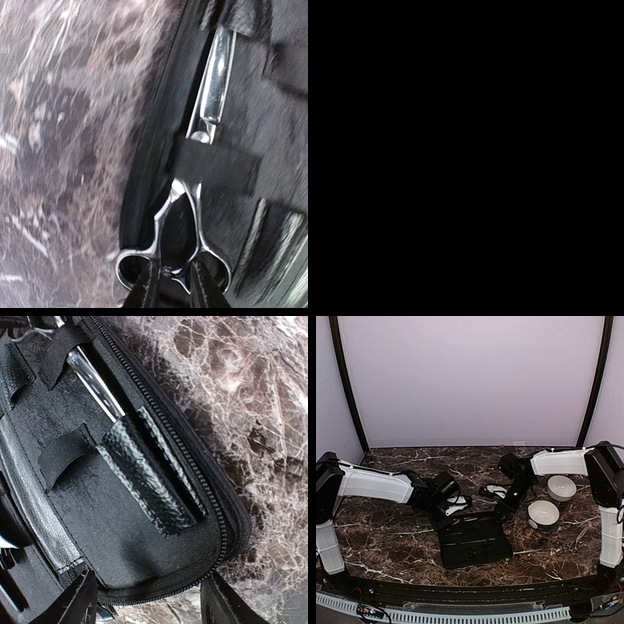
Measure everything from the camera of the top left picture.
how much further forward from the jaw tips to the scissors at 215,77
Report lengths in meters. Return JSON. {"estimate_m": 0.028}
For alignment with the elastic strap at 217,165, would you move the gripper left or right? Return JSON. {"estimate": "right"}
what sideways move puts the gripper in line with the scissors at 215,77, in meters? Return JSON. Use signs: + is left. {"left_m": -0.016}
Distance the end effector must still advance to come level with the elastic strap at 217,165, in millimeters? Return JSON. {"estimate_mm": 11}
